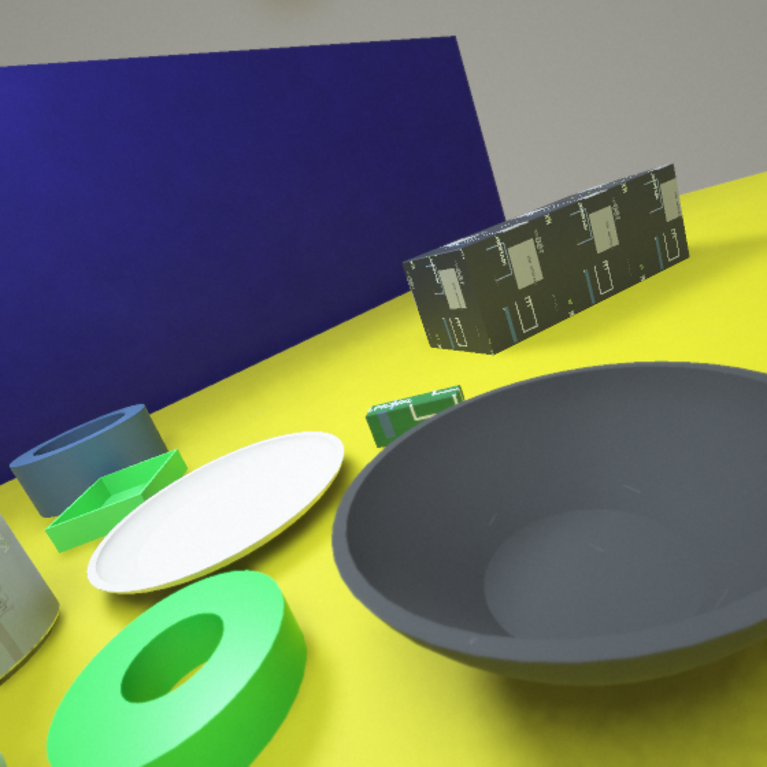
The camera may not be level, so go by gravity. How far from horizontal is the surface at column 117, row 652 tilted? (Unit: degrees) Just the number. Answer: 0
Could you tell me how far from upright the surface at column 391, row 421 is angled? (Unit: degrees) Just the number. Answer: 0
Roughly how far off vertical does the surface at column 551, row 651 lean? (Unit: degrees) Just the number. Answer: 90
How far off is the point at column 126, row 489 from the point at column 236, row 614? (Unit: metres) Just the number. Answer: 0.275
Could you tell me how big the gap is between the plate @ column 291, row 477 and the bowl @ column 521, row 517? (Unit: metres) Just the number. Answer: 0.067
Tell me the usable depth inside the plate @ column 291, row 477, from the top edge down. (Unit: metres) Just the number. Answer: 0.010
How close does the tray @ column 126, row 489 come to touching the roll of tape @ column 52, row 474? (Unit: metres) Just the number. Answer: 0.008
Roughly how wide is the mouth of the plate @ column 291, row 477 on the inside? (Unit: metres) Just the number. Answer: 0.135
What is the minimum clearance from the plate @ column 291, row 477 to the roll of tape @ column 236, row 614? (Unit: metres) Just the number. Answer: 0.018
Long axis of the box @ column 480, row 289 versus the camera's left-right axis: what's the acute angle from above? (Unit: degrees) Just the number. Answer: 24
